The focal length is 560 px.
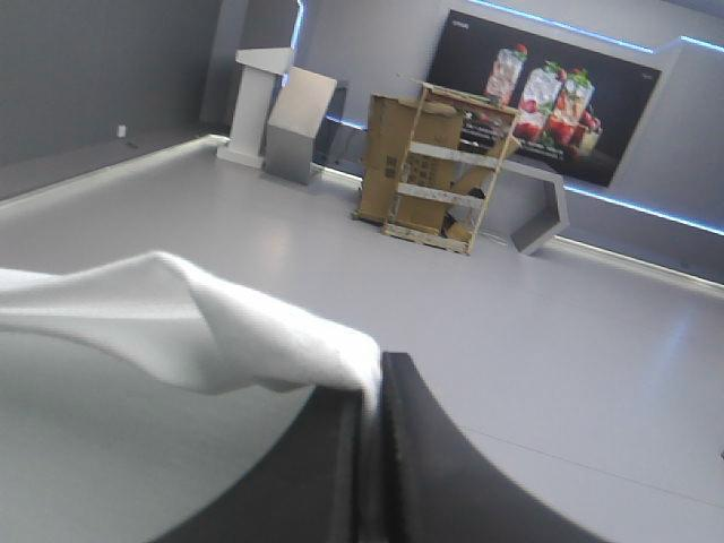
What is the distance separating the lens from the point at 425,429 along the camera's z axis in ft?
0.284

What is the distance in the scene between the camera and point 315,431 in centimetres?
8.6

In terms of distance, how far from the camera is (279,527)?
62mm

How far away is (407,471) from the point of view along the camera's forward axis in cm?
7.5

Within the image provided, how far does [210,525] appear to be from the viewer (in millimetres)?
63

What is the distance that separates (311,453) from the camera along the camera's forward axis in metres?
0.080

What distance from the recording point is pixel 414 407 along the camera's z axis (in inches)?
3.68

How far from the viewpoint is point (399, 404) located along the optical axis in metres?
0.094
